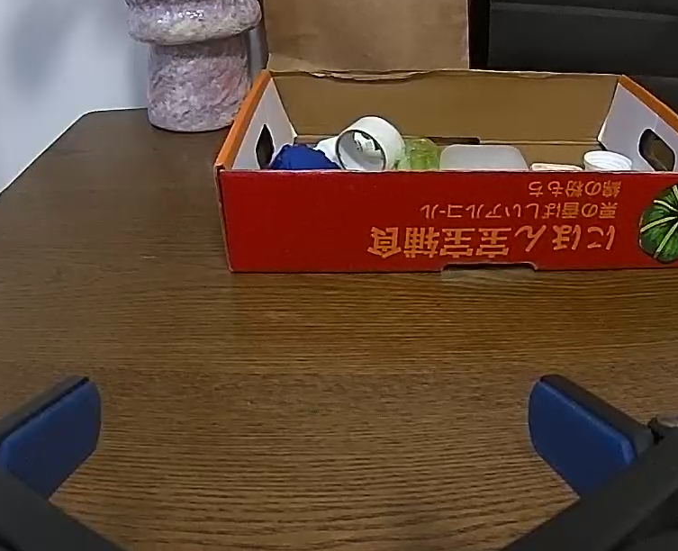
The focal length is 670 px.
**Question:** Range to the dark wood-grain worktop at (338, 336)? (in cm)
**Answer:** 36.5 cm

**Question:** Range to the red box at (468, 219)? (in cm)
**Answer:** 39.2 cm

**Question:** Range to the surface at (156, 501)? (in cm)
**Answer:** 26.7 cm

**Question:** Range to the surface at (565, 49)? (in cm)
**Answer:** 58.2 cm

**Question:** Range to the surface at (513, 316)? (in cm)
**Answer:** 37.5 cm

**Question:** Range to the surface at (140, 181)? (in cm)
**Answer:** 54.7 cm

